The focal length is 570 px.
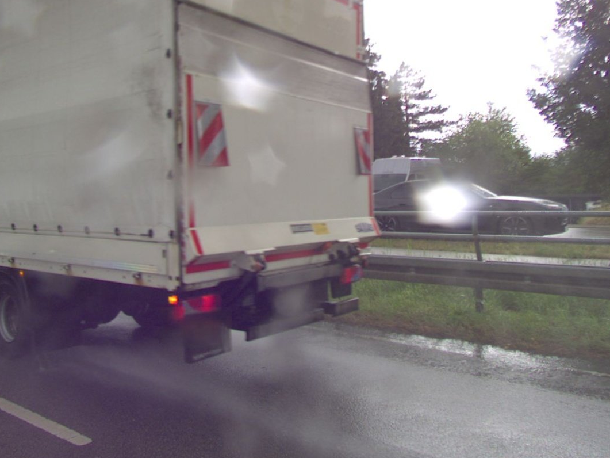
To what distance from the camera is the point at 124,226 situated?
157 inches

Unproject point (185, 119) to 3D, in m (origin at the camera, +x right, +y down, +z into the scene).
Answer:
(-0.76, -0.67, 3.56)

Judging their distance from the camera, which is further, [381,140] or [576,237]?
[576,237]

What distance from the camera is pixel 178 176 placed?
3.62m

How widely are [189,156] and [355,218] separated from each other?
127 centimetres

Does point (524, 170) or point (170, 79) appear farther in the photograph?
point (524, 170)

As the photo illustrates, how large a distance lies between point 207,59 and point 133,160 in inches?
35.6

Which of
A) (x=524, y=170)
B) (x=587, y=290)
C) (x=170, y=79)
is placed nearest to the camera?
(x=170, y=79)

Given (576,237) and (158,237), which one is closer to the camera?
(158,237)

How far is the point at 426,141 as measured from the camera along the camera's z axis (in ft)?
9.93

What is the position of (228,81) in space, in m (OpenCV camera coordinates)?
(-0.45, -0.85, 3.35)

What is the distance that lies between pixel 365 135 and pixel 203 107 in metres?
1.14

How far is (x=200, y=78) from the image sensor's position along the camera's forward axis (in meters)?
3.47

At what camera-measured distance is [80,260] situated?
4.26 m

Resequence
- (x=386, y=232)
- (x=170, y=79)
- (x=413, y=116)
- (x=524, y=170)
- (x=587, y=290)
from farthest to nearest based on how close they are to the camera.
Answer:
(x=587, y=290) → (x=524, y=170) → (x=170, y=79) → (x=413, y=116) → (x=386, y=232)

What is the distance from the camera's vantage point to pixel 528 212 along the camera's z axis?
16.0 feet

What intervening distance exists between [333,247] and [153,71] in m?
1.77

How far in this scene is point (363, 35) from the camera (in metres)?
2.82

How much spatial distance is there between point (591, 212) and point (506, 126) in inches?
92.8

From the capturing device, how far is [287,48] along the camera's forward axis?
3.10 metres

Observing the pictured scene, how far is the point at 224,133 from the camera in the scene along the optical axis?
134 inches

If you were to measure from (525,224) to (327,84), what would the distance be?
2535 mm

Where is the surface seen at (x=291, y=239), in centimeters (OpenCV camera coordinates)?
(-8, 6, 313)
